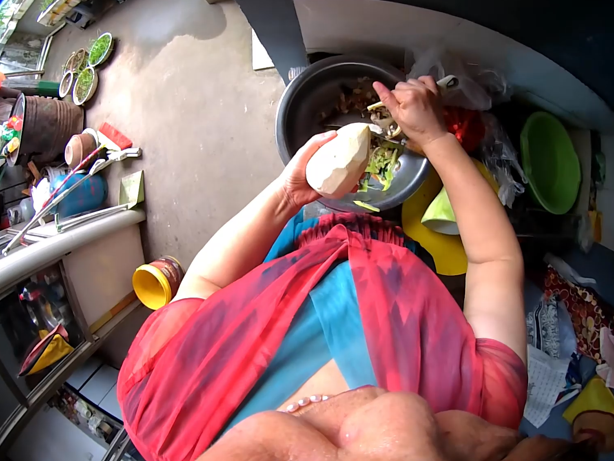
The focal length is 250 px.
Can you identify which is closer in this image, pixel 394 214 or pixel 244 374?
pixel 244 374

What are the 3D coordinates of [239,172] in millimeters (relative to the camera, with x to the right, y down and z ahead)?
(-415, -355, 1491)

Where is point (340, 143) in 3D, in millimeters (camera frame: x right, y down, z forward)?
(44, -115, 319)

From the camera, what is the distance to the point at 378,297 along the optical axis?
0.235 meters

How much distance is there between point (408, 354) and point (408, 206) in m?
0.531

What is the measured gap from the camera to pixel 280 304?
0.759ft

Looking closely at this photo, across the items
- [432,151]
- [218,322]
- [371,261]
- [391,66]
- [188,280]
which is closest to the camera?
[218,322]

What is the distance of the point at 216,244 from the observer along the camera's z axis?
0.365 m

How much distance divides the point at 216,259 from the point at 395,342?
10.61 inches

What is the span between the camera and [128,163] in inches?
60.17

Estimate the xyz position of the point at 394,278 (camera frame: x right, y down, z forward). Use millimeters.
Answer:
(91, 51, 249)

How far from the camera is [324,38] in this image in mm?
508

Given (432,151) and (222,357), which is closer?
(222,357)

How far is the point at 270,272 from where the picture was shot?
27.1cm

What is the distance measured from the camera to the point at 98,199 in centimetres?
154.4

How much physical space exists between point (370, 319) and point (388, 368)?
2.04 inches

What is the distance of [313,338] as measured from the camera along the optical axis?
0.699 feet

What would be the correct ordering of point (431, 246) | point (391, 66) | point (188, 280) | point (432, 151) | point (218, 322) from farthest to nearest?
point (431, 246), point (391, 66), point (188, 280), point (432, 151), point (218, 322)

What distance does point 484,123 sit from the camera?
552mm

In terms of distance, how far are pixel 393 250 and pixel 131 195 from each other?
6.228ft

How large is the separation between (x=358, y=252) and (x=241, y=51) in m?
1.601

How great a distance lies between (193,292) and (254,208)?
15.5 cm

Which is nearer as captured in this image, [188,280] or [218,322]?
[218,322]
